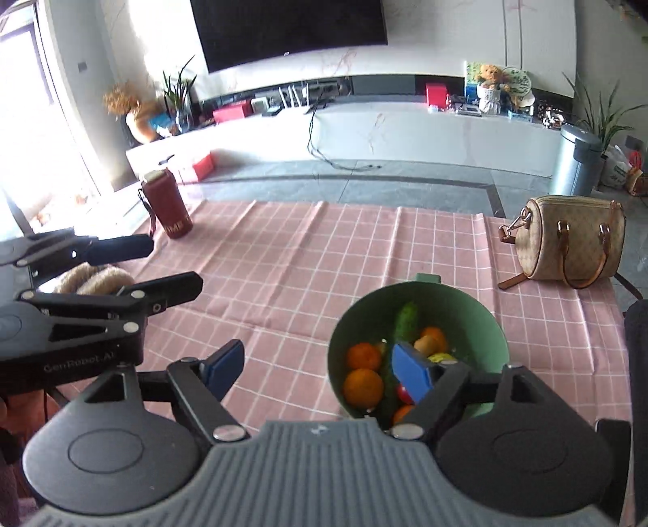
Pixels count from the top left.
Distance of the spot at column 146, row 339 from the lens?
0.451 meters.
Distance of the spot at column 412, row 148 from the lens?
1.544 meters.
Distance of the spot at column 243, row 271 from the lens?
0.535 meters.
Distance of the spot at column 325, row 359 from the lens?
0.384 meters.
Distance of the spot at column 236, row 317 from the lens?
0.458 meters.
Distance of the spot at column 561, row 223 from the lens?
0.342 meters.
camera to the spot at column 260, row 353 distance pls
0.405 meters.
